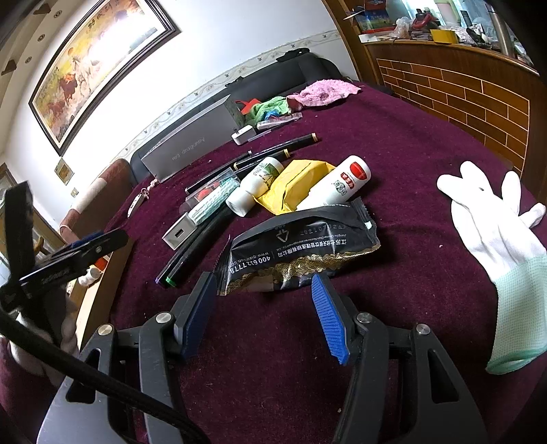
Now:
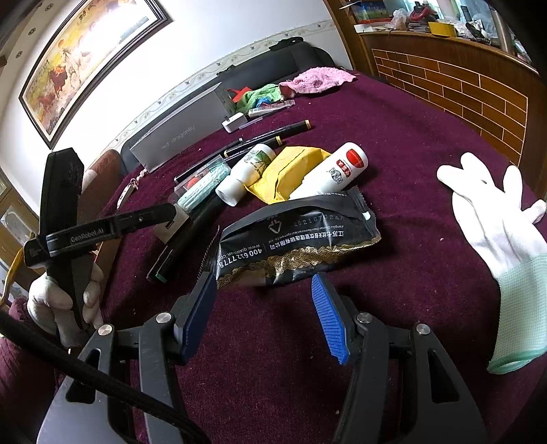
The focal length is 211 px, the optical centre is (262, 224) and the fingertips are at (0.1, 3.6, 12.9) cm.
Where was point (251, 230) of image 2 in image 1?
[260, 239]
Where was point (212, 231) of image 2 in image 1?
[223, 240]
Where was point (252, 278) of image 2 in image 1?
[260, 284]
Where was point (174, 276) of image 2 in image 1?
[185, 281]
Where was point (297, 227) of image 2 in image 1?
[303, 236]
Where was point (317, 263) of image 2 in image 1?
[322, 270]
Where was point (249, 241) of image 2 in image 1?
[258, 249]
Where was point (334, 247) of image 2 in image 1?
[338, 254]
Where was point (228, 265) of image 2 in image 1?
[238, 271]
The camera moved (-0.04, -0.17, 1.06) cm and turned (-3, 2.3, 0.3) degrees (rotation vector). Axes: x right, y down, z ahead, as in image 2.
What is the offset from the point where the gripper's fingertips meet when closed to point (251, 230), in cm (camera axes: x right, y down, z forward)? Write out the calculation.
Same point in image 1: (260, 239)
Lens distortion: small
Corrected for the turn = (260, 239) rotated by (3, -2.3, -0.3) degrees = (252, 228)
Disparity in y = 228 − 230 = -2 px, too small to triangulate
Depth ≈ 14.2 cm
Right of the camera = (x − centre x) × depth / focal length = (251 − 262) × 14.2 / 211 = -0.7 cm
Down from the camera = (y − centre y) × depth / focal length = (230 − 224) × 14.2 / 211 = 0.4 cm
Offset = (right, down, depth) − fingertips = (-0.7, 0.4, 14.2) − (0.1, 3.6, 12.9) = (-0.8, -3.2, 1.3) cm
Between the fingers? no
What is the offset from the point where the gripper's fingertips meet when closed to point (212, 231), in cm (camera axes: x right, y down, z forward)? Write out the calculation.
Same point in image 1: (223, 240)
Lens distortion: small
Corrected for the turn = (223, 240) rotated by (3, -2.3, -0.3) degrees = (214, 229)
Disparity in x = 214 − 212 = 2 px, too small to triangulate
Depth ≈ 22.9 cm
Right of the camera = (x − centre x) × depth / focal length = (212 − 262) × 22.9 / 211 = -5.4 cm
Down from the camera = (y − centre y) × depth / focal length = (231 − 224) × 22.9 / 211 = 0.8 cm
Offset = (right, down, depth) − fingertips = (-5.4, 0.8, 22.9) − (0.1, 3.6, 12.9) = (-5.5, -2.8, 10.0) cm
Between the fingers? no
